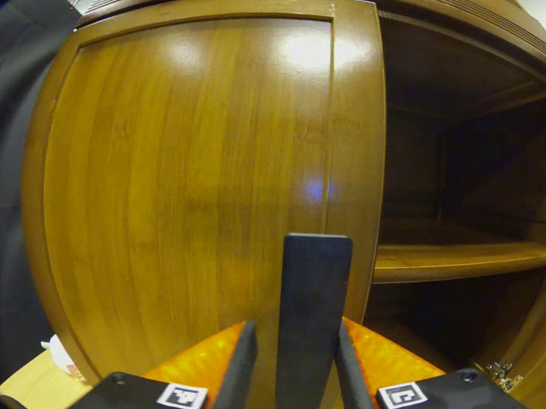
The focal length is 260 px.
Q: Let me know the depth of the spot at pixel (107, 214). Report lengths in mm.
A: 155
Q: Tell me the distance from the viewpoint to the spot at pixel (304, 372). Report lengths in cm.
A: 11.0
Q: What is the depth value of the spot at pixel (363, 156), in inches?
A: 5.6
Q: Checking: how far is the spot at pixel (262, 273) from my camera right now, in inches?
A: 6.3
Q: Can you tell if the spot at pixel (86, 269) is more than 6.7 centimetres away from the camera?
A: Yes
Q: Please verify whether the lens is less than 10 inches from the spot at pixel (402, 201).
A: No
